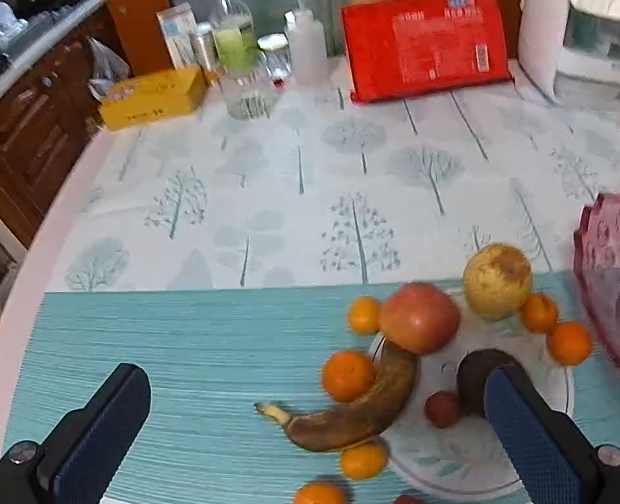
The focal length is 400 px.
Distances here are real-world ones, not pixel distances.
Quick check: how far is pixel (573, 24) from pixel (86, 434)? 697 millimetres
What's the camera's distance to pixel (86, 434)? 75 millimetres
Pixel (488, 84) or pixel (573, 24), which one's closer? pixel (573, 24)
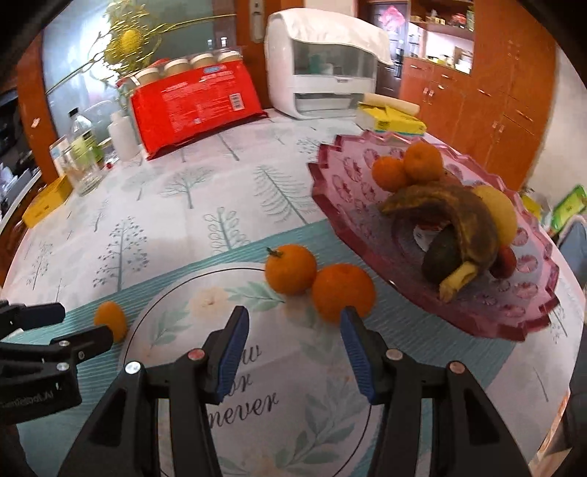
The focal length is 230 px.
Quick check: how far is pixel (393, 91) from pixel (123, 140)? 2953 millimetres
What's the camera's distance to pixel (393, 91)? 2073 millimetres
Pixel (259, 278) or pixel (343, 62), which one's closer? pixel (259, 278)
